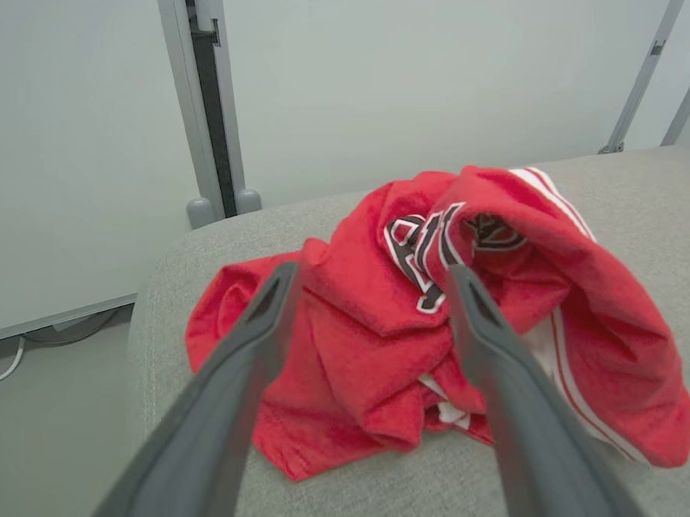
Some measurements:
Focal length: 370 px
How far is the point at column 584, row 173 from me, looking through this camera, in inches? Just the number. 18.6
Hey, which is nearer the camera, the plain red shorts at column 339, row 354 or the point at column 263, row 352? point at column 263, row 352
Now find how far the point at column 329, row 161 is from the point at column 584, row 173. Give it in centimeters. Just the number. 41.9
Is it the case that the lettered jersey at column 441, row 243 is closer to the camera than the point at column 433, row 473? Yes
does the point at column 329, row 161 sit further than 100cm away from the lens No
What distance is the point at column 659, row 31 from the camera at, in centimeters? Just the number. 79.9
